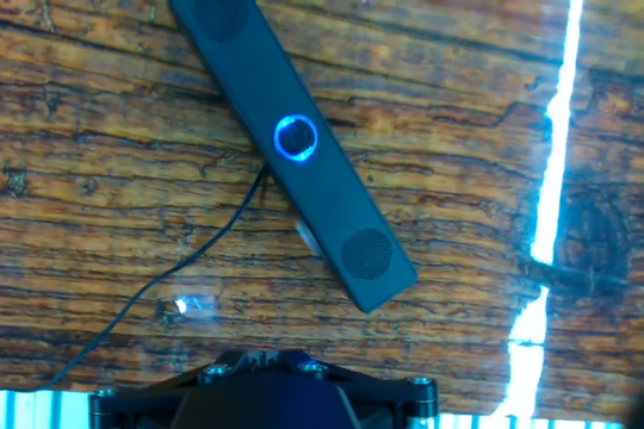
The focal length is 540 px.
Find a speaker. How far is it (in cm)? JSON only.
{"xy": [227, 28], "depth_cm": 43.0}
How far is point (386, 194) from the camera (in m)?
0.51
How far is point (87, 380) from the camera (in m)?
0.50
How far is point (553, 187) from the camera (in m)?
0.53
